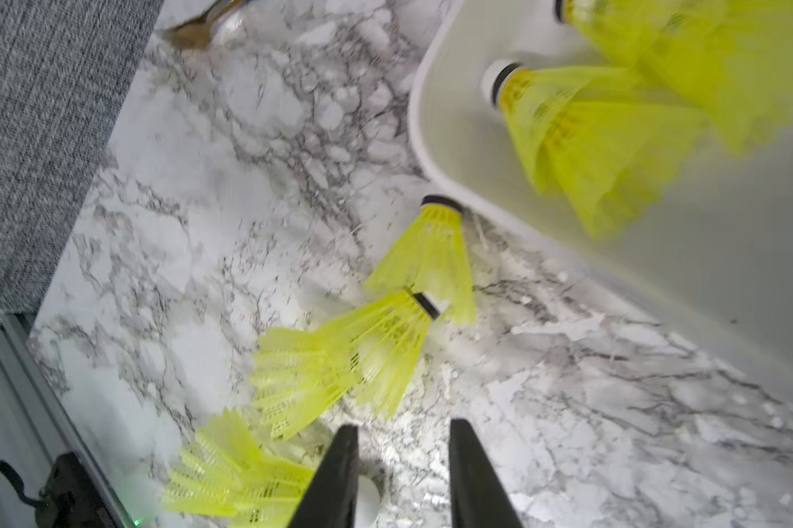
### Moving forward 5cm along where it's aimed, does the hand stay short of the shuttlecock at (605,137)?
yes

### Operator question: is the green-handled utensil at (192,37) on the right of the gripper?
no

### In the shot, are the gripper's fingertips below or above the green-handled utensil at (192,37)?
The gripper's fingertips appear below the green-handled utensil at (192,37) in the shot.

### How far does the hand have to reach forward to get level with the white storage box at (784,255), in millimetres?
Looks like 86mm.

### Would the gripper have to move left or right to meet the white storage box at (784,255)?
I'd say right.

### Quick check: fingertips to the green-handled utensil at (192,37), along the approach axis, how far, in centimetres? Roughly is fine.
Approx. 35cm.

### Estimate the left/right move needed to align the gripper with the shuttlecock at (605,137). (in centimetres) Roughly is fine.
It comes to 9cm right.

